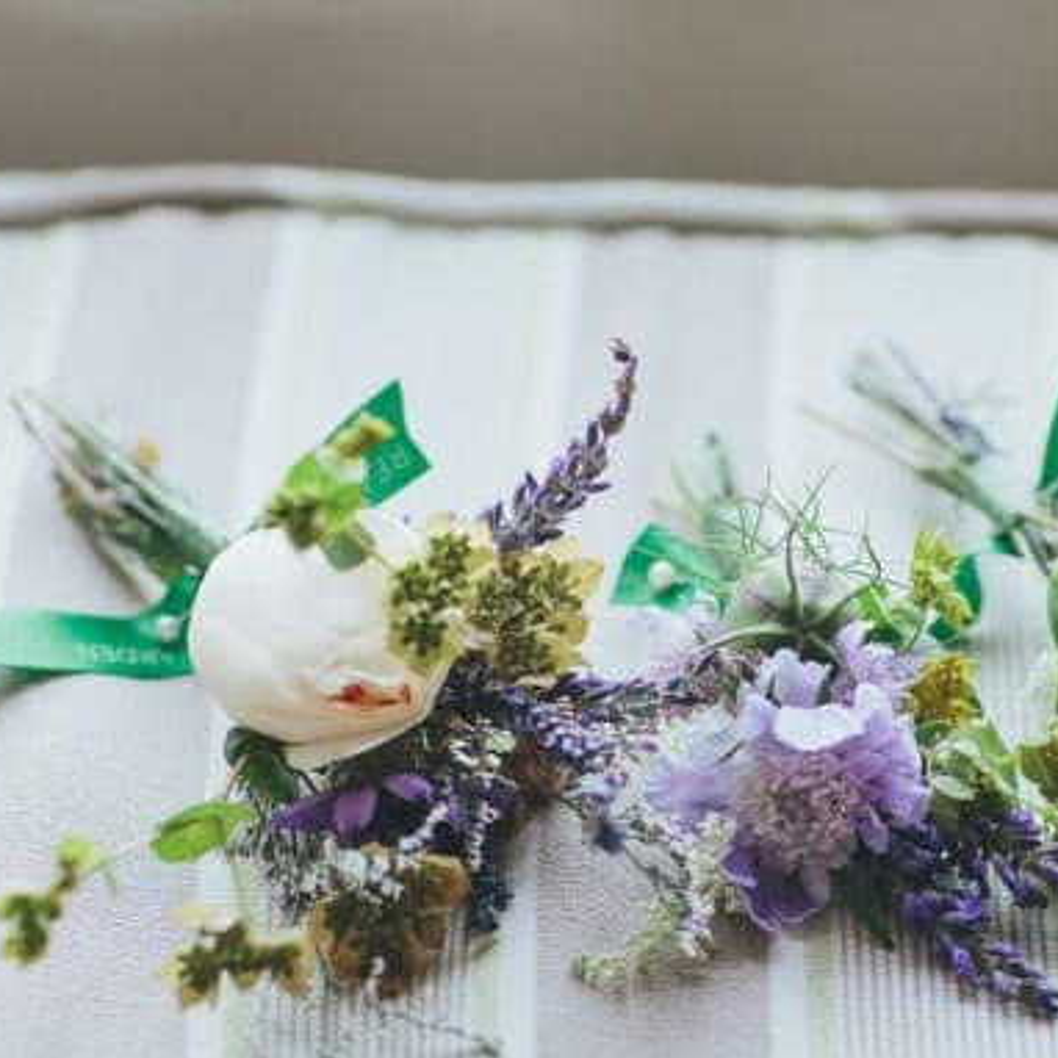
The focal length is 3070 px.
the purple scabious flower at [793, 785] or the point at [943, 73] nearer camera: The purple scabious flower at [793, 785]
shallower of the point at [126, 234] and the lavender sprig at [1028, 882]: The lavender sprig at [1028, 882]
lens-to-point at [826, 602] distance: 25.2 inches
